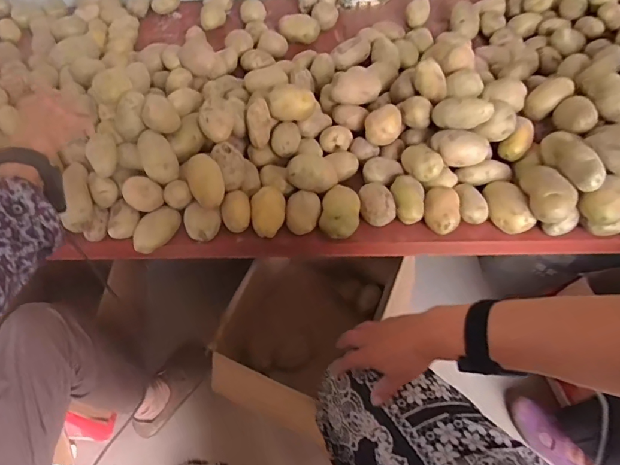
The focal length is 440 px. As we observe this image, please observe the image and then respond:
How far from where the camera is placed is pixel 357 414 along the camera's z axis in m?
0.562

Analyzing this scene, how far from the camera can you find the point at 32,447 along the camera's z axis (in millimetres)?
513

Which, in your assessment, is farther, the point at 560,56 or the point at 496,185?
the point at 560,56

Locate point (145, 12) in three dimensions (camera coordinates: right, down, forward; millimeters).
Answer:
(-414, -539, 1081)

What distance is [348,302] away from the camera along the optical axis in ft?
3.517

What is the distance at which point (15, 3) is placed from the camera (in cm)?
105.1

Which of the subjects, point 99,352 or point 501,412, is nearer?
point 99,352

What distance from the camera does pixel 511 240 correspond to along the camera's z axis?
0.764 metres

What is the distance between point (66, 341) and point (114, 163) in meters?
0.302

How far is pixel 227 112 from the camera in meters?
0.724

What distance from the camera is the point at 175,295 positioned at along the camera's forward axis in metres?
0.991

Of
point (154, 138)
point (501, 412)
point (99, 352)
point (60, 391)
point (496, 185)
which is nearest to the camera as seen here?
point (60, 391)

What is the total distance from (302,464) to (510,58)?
927mm

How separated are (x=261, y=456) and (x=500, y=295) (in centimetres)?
68.4

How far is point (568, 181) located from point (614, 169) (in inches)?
2.44

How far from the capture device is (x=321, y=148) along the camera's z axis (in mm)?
817

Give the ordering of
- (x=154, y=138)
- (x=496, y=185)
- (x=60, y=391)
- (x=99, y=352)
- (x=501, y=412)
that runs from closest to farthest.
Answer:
(x=60, y=391) → (x=99, y=352) → (x=154, y=138) → (x=496, y=185) → (x=501, y=412)

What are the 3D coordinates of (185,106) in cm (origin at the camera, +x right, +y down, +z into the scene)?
(-22.0, -21.5, 75.0)

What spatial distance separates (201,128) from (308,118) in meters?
0.208

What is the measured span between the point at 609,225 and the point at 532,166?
138 mm

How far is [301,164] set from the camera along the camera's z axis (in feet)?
2.410

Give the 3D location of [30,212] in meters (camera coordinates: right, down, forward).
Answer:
(-0.319, -0.023, 0.458)
